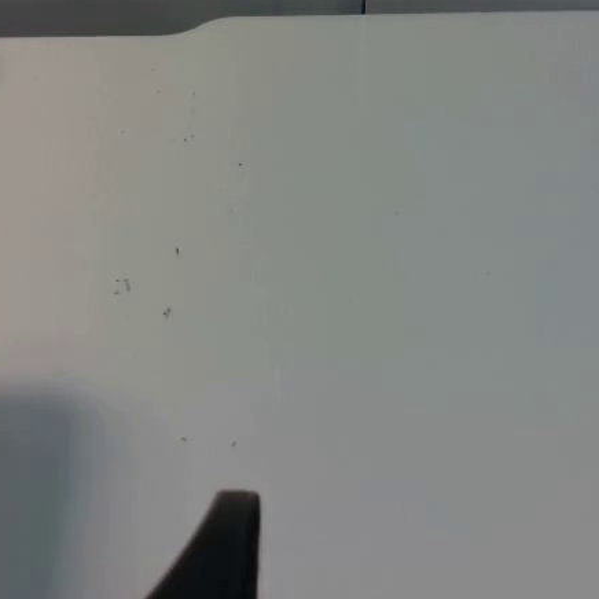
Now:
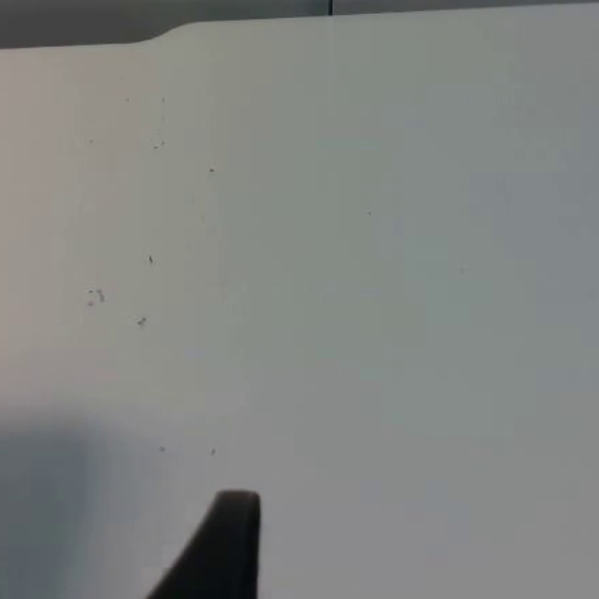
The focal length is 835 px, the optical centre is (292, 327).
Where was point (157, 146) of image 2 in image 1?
[186, 138]
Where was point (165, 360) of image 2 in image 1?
[187, 351]
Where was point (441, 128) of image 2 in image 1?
[472, 130]
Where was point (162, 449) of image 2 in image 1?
[181, 440]
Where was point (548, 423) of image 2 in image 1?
[571, 430]
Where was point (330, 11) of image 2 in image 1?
[363, 10]
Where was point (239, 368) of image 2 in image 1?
[261, 362]
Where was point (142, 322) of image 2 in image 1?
[165, 312]
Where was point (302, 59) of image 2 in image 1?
[334, 57]
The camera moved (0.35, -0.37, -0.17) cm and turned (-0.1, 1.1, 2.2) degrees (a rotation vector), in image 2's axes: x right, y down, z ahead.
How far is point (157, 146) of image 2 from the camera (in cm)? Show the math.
Match in image 1: (186, 138)
Lens distortion: small
Without the rotation = (186, 138) rotated by (0.1, -1.1, -2.2) degrees = (162, 140)
Parallax in y = 140 − 146 = -6 px, too small to triangulate
Depth by eye ≈ 63.3 cm
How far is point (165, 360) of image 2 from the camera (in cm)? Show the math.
Match in image 1: (187, 351)
Lens distortion: small
Without the rotation = (187, 351) rotated by (0.1, -1.1, -2.2) degrees = (172, 354)
Parallax in x = 172 − 165 = 7 px, too small to triangulate
Depth by eye ≈ 49.5 cm
